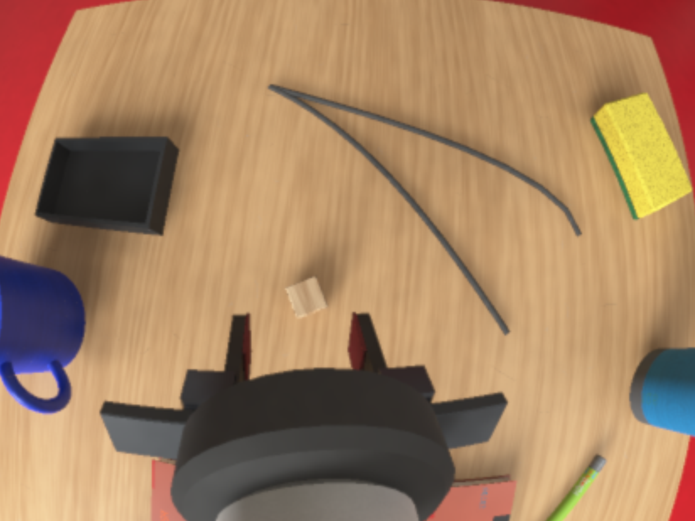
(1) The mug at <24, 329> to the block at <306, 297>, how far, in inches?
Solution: About 6.8 inches.
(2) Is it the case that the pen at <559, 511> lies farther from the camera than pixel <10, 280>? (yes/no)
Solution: Yes.
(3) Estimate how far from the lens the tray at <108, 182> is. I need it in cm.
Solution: About 26.3 centimeters.
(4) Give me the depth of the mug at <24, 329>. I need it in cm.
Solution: About 18.4 centimeters.
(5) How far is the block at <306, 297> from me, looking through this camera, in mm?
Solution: About 235 millimeters.
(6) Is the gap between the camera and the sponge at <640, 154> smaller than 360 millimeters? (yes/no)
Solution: Yes.
